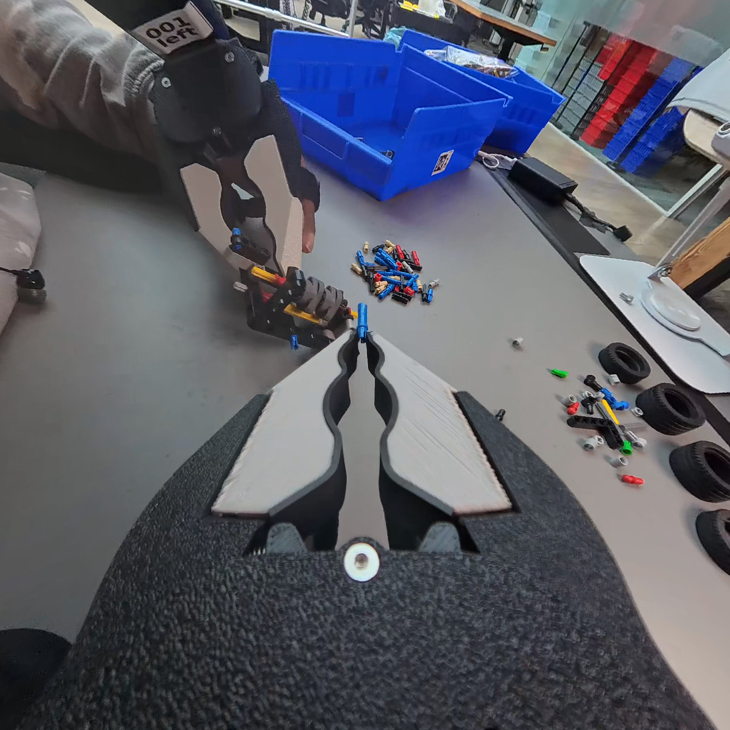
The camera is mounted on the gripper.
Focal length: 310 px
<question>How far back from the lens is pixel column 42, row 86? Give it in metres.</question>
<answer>about 0.258 m</answer>
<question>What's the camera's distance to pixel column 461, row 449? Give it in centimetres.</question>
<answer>about 7.7 cm</answer>
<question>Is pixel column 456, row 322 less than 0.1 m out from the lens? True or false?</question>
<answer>false</answer>
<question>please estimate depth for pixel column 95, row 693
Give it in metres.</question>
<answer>about 0.039 m</answer>
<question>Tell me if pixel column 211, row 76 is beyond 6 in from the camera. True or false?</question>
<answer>true</answer>
